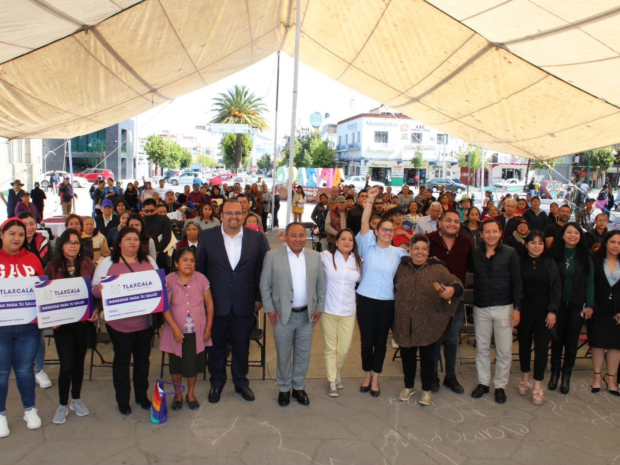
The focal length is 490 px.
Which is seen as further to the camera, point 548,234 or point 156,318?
point 548,234

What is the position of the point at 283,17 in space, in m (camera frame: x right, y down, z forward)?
(-0.50, -4.07, 9.18)

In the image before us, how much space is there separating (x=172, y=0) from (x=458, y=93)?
4.51 meters

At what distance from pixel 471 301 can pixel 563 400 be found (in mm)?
1261

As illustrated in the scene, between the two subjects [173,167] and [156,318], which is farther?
[173,167]

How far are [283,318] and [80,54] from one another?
4.45 metres

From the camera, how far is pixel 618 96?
586 cm

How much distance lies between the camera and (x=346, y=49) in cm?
850

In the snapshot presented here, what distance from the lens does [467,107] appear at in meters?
8.19

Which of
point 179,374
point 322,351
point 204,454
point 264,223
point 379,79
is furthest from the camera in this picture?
point 264,223

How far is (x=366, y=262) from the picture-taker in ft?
14.8

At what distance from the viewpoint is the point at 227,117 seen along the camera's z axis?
161 feet

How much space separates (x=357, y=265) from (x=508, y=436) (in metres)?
1.83

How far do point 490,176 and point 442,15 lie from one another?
112 feet

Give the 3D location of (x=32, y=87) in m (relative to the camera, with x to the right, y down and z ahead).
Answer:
(-3.76, -1.96, 6.46)

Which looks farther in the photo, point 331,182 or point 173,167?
point 173,167

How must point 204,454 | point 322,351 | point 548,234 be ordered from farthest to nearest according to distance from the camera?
point 548,234 > point 322,351 > point 204,454

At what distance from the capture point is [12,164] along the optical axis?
837 inches

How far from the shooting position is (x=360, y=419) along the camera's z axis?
4.10m

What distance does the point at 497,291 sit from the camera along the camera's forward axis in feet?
14.7

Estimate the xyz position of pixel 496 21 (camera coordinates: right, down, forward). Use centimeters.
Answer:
(202, -228, 534)

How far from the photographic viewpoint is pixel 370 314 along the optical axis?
14.7 ft

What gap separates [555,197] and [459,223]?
2393 centimetres
